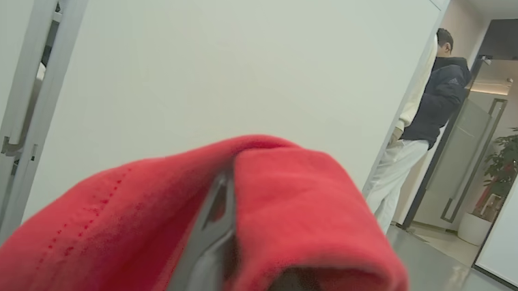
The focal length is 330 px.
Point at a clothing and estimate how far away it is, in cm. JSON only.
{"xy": [444, 93], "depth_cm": 201.9}
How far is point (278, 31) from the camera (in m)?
0.851
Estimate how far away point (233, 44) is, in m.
0.808
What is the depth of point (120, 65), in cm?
71.1
